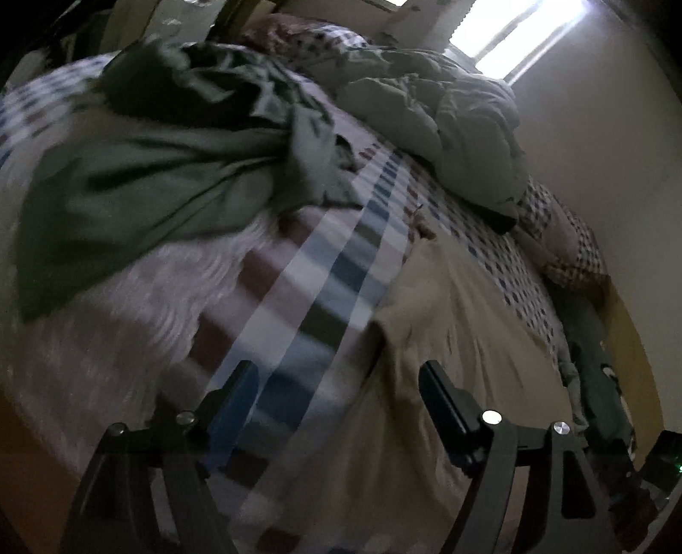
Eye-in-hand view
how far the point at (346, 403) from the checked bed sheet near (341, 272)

approx 85 mm

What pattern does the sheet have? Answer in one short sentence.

The sheet has a checked pattern.

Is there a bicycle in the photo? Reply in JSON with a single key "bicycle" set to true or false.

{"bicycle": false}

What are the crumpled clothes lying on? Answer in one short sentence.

They are lying on a bed.

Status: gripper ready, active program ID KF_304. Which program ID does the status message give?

Program ID KF_304

